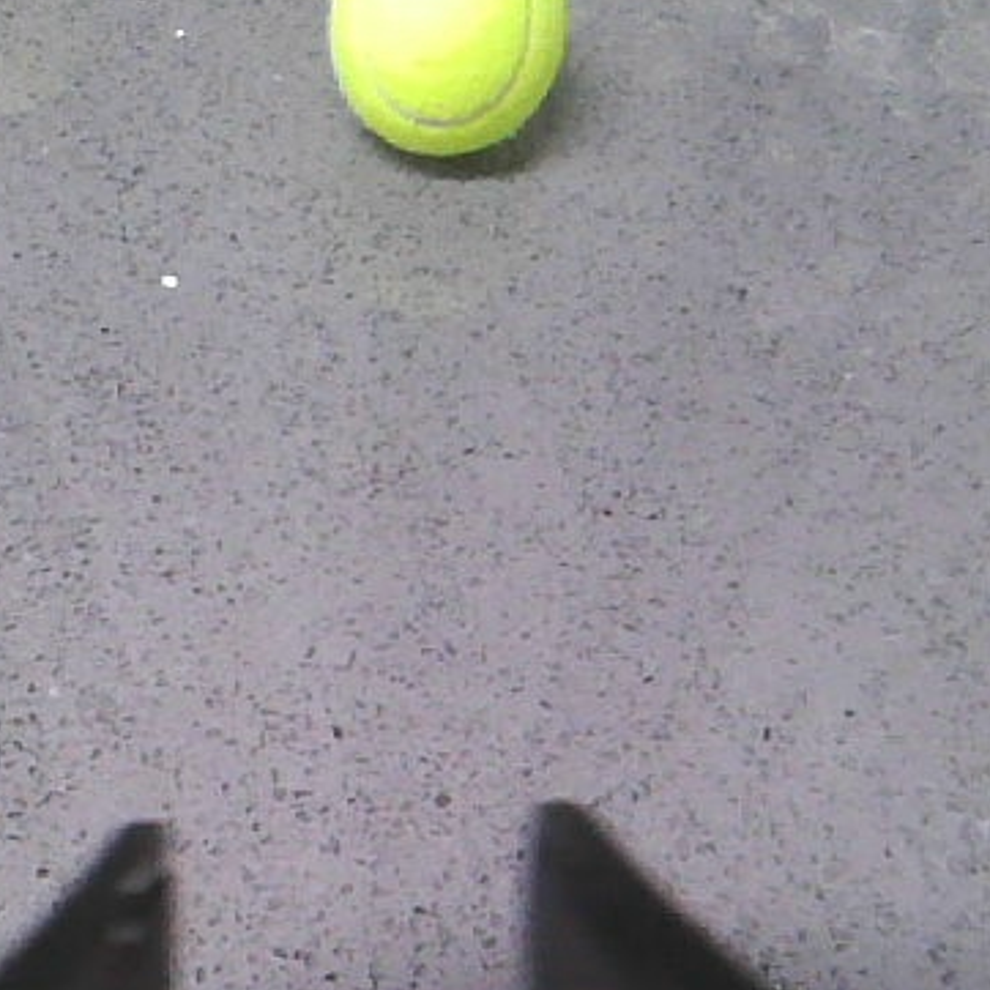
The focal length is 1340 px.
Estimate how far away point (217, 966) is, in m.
0.263
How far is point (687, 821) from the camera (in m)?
0.285
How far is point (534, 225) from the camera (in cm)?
38.8
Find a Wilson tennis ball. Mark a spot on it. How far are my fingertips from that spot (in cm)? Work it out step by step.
Where the fingertips would meet: at (380, 915), depth ≈ 11.7 cm
Wilson tennis ball: at (449, 9), depth ≈ 35.8 cm
Forward = object depth − fingertip depth = 35.8 − 11.7 = 24.1 cm
Right of the fingertips ≈ 2.4 cm
Down from the fingertips ≈ -17.4 cm
Straight-line distance = √(forward² + right² + down²) = √(24.1² + 2.4² + (-17.4)²) = 29.8 cm
